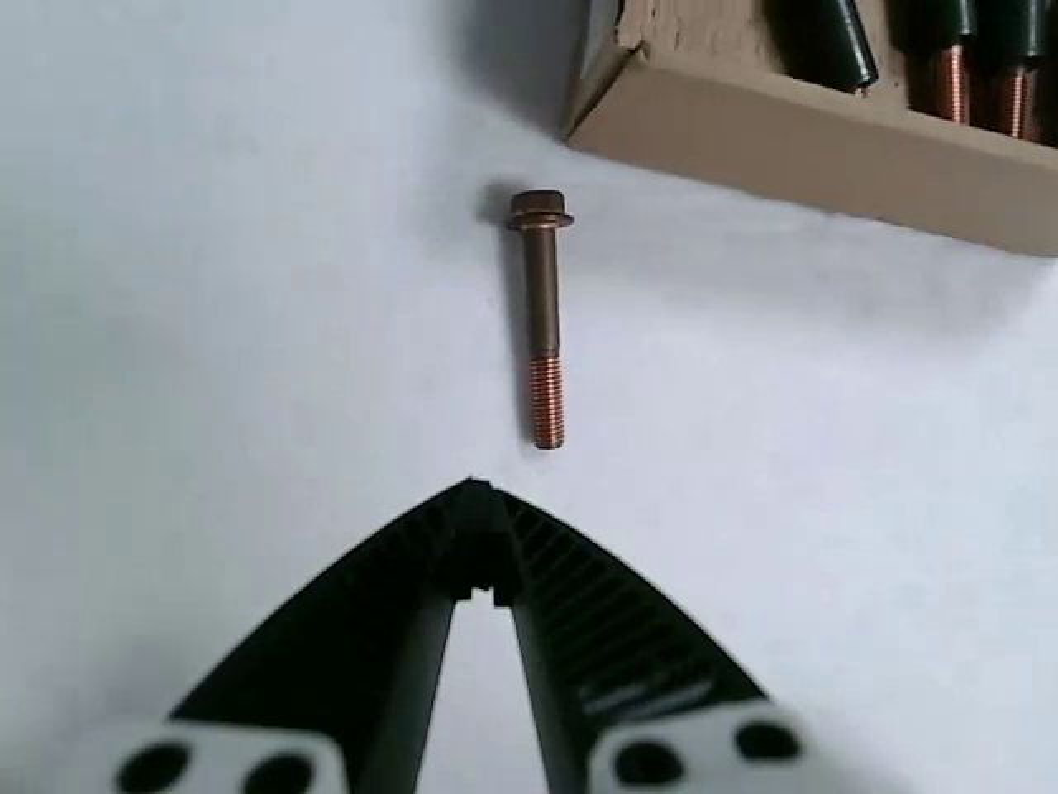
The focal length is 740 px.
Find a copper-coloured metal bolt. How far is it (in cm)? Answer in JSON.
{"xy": [541, 316], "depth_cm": 22.6}
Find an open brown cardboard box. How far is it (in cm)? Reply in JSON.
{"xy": [794, 139], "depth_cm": 20.1}
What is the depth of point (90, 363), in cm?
21.2
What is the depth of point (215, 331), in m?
0.219
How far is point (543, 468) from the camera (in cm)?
23.3
